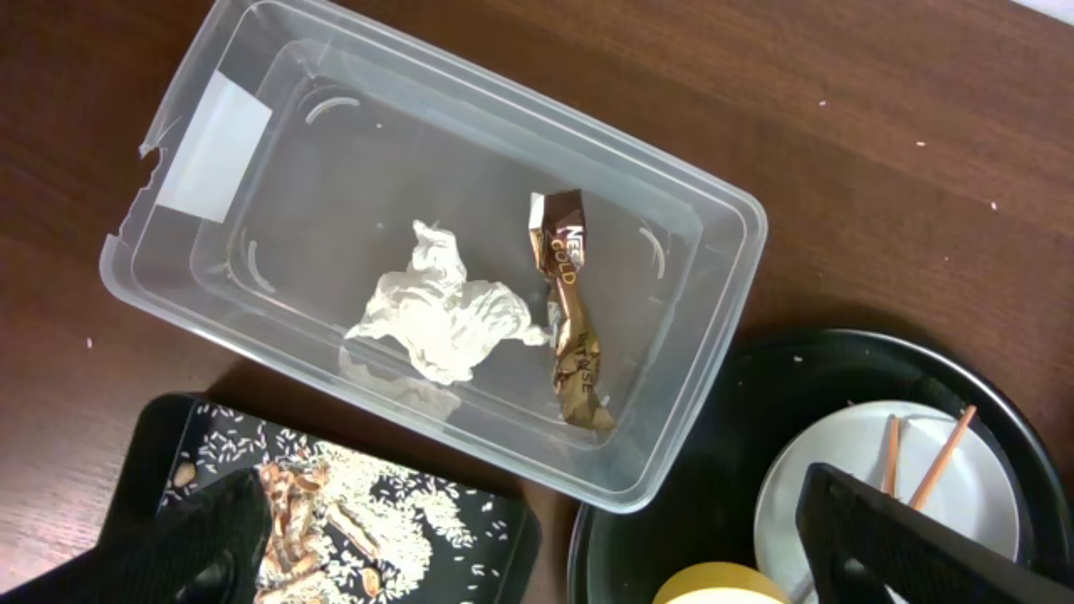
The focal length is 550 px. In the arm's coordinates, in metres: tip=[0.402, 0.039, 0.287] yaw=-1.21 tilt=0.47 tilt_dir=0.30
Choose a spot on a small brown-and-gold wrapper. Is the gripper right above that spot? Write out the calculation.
Small brown-and-gold wrapper: pixel (557, 217)
Where the gripper would land: (523, 357)
Error right in the picture ≈ 0.020 m
Error up in the picture ≈ 0.093 m
Picture right, in the arm's axes = (cos(yaw), sin(yaw)) = (cos(-1.21), sin(-1.21)) = (0.353, -0.936)
Picture up, in the arm's axes = (-sin(yaw), cos(yaw)) = (0.936, 0.353)
Move = error right · picture right + error up · picture up = 0.020 · (0.353, -0.936) + 0.093 · (0.936, 0.353) = (0.094, 0.014) m
Goal = tip + move = (0.402, 0.039) + (0.094, 0.014) = (0.496, 0.053) m
Length of the move = √(0.094² + 0.014²) = 0.095 m
Lined up (within 0.02 m)? 0.095 ≥ 0.02, so no
